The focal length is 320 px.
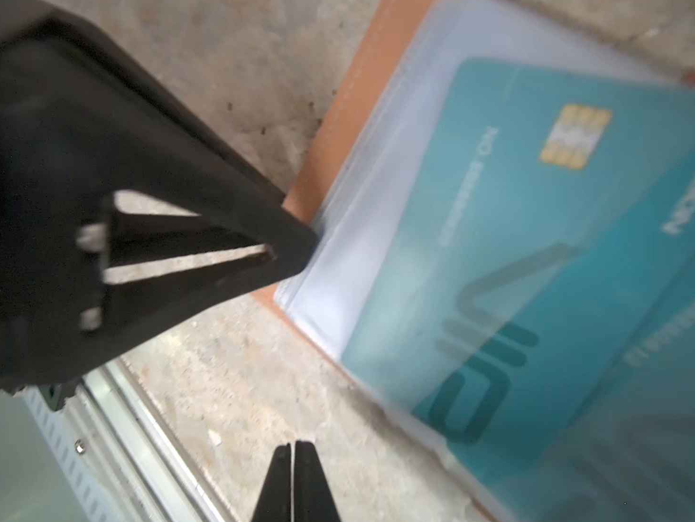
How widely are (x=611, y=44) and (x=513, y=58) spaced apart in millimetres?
22

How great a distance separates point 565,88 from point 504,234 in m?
0.031

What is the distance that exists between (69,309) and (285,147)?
0.286 feet

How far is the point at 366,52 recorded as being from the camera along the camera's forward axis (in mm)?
103

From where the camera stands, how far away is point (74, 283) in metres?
0.057

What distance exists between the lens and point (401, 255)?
0.321 ft

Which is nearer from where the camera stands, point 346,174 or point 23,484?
point 346,174

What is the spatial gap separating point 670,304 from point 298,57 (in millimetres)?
120

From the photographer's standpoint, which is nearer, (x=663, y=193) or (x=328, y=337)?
(x=663, y=193)

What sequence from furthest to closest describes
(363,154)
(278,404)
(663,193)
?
(278,404), (363,154), (663,193)

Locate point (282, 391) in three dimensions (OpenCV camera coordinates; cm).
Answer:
(-2.9, 5.3, 13.2)

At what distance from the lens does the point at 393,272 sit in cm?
9.9

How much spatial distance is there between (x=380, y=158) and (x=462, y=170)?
0.023 m

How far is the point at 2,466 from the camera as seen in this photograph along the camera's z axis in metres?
0.265

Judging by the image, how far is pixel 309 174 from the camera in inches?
4.42

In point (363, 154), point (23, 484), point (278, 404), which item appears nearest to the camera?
point (363, 154)

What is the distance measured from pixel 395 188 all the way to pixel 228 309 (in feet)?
0.292

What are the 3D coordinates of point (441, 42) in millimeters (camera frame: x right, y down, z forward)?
(23, -53, 91)

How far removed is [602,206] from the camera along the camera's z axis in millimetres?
80

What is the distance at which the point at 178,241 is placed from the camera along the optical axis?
102 millimetres

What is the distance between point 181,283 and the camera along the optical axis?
8.2 centimetres

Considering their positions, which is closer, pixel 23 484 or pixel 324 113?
pixel 324 113

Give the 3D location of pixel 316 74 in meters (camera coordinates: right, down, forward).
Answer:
(-0.012, -0.060, 0.115)
